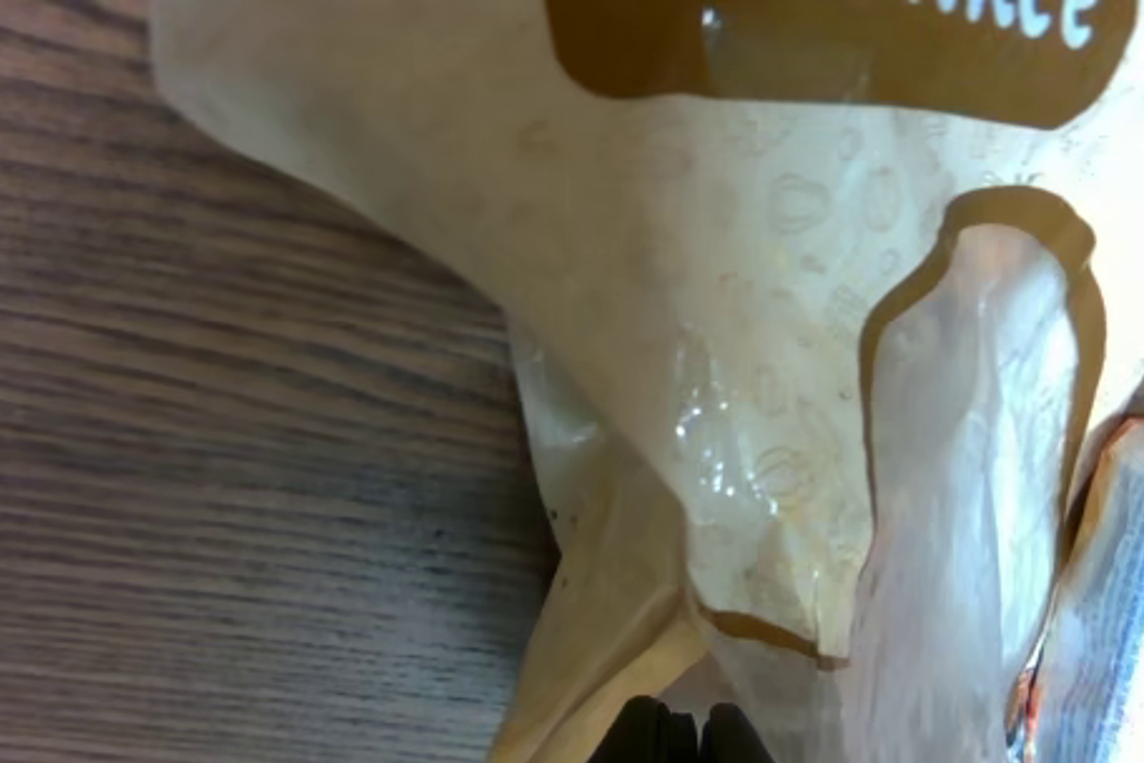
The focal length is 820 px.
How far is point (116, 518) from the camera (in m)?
0.133
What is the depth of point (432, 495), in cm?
13.6
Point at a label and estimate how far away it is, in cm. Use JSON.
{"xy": [1009, 61], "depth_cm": 11.4}
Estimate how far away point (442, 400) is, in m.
0.130
